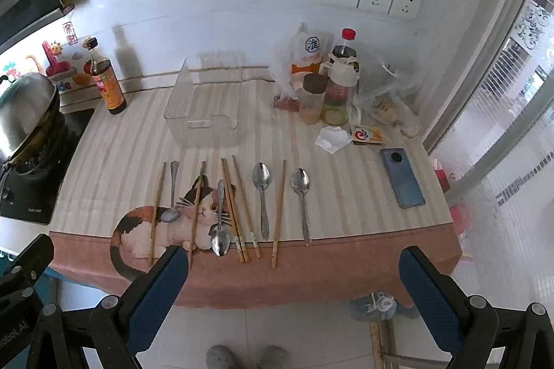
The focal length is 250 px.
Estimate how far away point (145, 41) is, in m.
0.523
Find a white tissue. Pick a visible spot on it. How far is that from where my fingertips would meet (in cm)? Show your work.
Where the fingertips would meet: pixel (294, 245), depth ≈ 12.9 cm
White tissue: pixel (333, 138), depth ≈ 57.5 cm
Forward = object depth − fingertip depth = 57.5 − 12.9 = 44.6 cm
Right of the fingertips ≈ 9.2 cm
Down from the fingertips ≈ -12.2 cm
Straight-line distance = √(forward² + right² + down²) = √(44.6² + 9.2² + (-12.2)²) = 47.1 cm
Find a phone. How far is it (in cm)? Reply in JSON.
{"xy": [401, 175], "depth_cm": 54.2}
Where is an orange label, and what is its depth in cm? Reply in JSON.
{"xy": [106, 81], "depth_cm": 49.1}
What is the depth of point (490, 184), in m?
0.489
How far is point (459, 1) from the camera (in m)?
0.409
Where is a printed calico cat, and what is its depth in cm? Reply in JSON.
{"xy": [131, 238], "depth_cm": 41.1}
